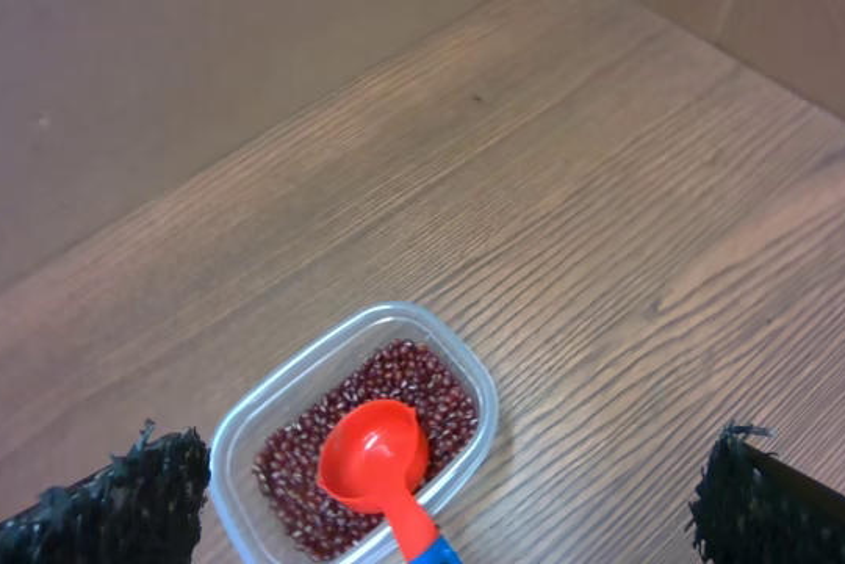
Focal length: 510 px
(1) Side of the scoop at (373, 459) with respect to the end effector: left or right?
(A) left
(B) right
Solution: A
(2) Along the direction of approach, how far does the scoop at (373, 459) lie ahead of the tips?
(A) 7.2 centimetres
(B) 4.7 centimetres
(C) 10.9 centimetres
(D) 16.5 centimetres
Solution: D
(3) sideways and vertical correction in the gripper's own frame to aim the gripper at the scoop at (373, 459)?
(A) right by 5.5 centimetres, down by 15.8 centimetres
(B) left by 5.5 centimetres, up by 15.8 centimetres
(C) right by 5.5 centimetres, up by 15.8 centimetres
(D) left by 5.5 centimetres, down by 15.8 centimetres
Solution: D
